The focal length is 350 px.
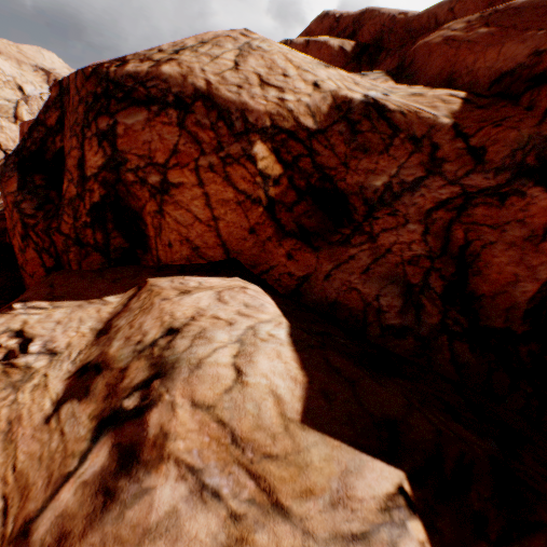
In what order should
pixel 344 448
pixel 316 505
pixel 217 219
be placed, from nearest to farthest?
pixel 316 505 < pixel 344 448 < pixel 217 219

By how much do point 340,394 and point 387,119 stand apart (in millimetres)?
7196

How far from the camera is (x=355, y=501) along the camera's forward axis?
12.5 feet

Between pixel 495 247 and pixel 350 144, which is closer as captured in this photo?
pixel 495 247

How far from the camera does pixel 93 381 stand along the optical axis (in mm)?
5489

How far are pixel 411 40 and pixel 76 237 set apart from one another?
1825 cm

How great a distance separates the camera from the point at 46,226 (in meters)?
10.6

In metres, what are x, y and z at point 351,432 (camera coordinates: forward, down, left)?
(4.37, 2.05, -1.01)

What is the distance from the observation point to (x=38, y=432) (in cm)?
501

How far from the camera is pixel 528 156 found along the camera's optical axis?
7490 mm

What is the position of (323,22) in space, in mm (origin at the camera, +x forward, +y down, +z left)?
(22410, -15961, -3194)

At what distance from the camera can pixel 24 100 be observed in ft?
174

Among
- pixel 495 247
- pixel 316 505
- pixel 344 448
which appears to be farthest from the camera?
pixel 495 247

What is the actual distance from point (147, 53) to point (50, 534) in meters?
11.2

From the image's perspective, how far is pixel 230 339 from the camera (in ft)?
18.3

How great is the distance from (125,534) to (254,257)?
21.0 ft

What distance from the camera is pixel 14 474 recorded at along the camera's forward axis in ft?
14.9

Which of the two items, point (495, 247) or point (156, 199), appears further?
point (156, 199)

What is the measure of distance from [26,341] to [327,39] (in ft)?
68.7

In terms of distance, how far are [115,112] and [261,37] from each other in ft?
16.2

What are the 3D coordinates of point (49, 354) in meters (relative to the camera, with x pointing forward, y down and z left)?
(6.51, 1.52, 4.19)

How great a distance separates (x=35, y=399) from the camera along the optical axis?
5504 millimetres
